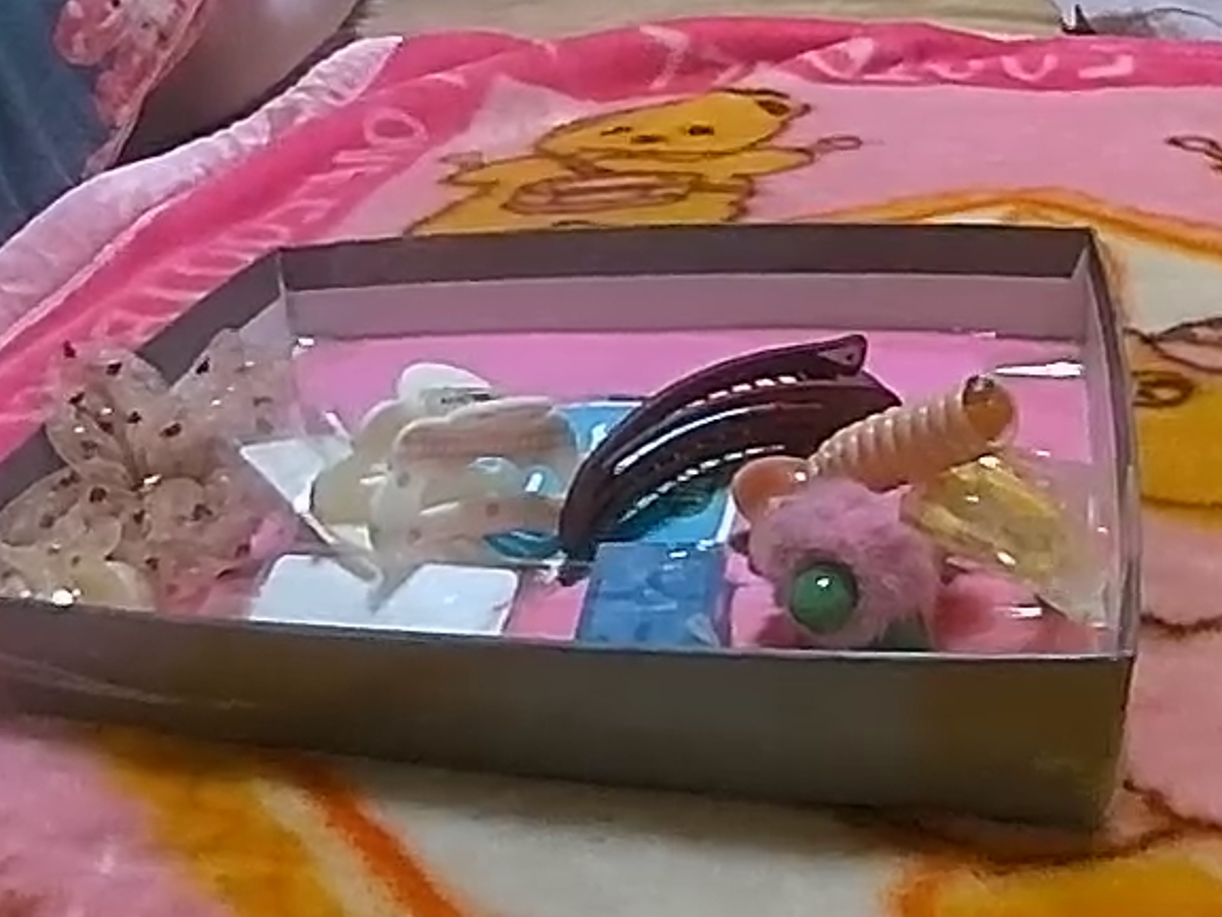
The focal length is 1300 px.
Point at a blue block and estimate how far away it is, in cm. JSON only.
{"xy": [653, 594], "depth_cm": 27.3}
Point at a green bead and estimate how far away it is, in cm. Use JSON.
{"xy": [814, 589], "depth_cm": 27.0}
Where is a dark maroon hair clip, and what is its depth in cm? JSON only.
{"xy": [716, 435], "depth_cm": 34.6}
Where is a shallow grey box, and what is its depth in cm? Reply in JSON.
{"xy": [515, 710], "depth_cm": 25.8}
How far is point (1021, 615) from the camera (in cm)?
27.3
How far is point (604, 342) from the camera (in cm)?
44.5
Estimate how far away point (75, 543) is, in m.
0.33
